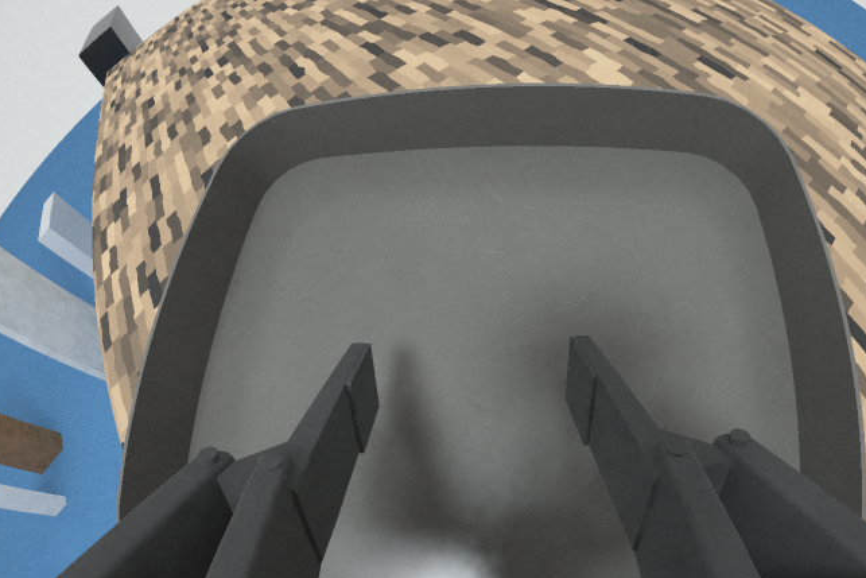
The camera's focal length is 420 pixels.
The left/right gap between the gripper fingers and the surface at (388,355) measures 3.2 centimeters to the left.
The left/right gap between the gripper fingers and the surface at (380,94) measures 4.1 centimeters to the left.
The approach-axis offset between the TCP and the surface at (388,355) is 2.9 centimeters.
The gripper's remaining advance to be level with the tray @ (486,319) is 3.3 centimeters.
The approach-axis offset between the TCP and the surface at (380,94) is 7.7 centimeters.
